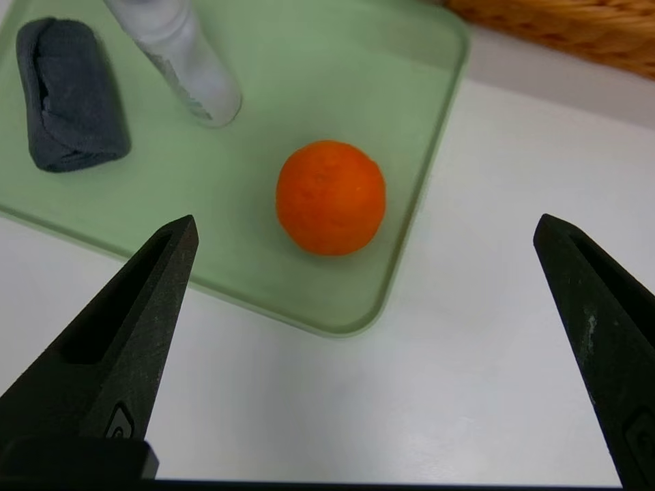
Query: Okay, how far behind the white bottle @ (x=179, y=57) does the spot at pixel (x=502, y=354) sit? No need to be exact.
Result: About 0.04 m further away.
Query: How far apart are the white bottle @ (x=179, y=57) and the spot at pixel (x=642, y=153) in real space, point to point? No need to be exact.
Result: Approximately 0.33 m.
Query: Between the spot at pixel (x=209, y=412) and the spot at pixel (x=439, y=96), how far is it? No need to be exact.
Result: Roughly 0.29 m in a straight line.
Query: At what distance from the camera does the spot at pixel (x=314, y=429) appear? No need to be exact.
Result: The depth is 0.31 m.
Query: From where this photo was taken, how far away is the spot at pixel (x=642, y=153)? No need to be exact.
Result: Approximately 0.33 m.
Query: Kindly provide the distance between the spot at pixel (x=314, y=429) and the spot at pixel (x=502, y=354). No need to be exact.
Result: roughly 0.14 m
